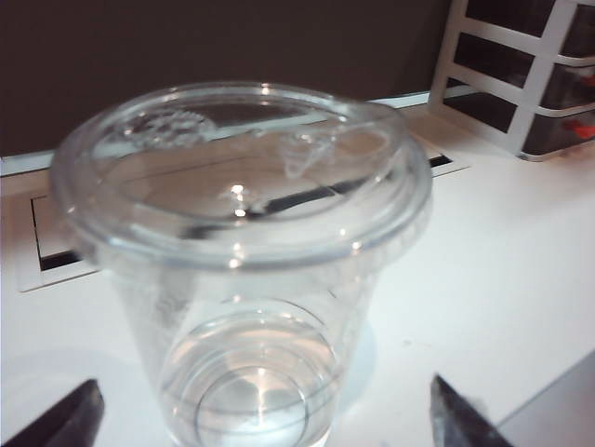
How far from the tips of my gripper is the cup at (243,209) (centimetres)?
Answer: 25.2 centimetres
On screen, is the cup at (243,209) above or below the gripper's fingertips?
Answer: above
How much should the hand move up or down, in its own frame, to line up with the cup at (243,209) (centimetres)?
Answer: 7.5 centimetres down
